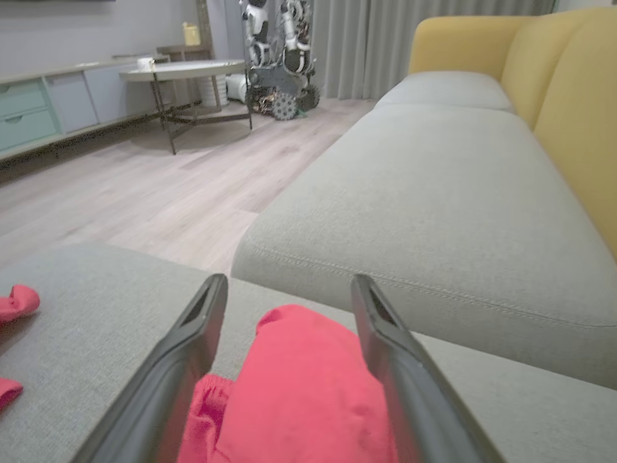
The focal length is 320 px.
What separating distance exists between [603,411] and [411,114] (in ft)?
3.41

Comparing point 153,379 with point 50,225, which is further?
point 50,225

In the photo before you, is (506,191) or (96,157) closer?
(506,191)

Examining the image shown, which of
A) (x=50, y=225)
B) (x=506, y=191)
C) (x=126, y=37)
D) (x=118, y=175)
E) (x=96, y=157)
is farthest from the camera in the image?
(x=126, y=37)

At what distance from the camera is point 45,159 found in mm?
1969

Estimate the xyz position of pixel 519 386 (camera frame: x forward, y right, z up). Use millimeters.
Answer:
(264, 176, -129)

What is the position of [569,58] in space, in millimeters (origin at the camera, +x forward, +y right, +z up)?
(965, 742, 494)

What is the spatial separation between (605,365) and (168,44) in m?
3.43

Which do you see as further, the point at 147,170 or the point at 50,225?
the point at 147,170

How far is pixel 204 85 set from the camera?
3.09 m

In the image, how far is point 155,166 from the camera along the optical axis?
1.81 meters

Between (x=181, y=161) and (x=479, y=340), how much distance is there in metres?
1.83

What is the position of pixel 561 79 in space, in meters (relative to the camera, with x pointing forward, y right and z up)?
(0.982, 0.732, 0.440)

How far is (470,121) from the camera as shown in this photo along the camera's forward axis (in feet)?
3.47

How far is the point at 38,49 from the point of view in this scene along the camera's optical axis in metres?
1.87

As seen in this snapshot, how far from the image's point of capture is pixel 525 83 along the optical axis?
1.36 meters

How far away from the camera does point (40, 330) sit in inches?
11.64

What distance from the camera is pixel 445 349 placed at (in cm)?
30.2

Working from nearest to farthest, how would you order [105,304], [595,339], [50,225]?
[105,304], [595,339], [50,225]

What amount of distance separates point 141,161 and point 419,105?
60.70 inches

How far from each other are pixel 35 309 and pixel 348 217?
17.10 inches

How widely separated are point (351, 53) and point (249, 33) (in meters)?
0.99

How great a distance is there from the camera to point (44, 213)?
1.33 m
